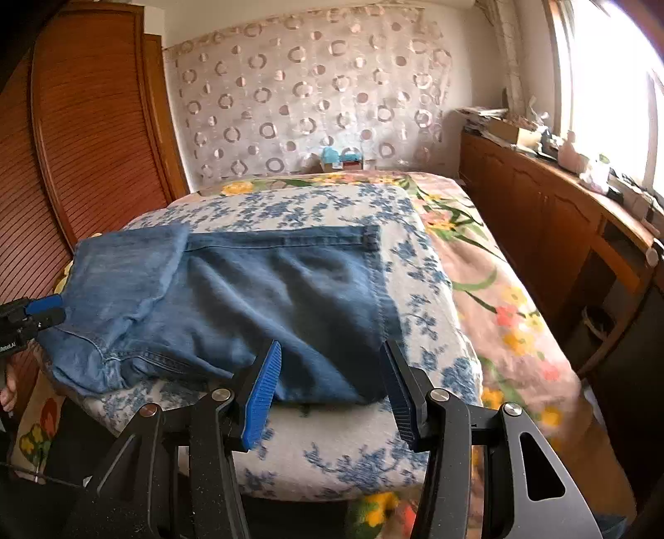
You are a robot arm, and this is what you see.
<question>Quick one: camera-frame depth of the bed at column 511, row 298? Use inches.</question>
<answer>Roughly 24.9 inches.</answer>
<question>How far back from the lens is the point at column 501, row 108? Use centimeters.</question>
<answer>It's roughly 131.0 centimeters from the lens.</answer>
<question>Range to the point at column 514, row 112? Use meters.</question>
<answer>1.213 meters from the camera.</answer>
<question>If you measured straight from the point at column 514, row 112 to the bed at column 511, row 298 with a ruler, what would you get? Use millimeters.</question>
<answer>Just about 1594 millimeters.</answer>
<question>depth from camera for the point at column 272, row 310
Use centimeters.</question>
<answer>The depth is 22.1 centimeters.</answer>
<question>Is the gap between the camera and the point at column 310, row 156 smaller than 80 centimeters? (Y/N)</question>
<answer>N.</answer>
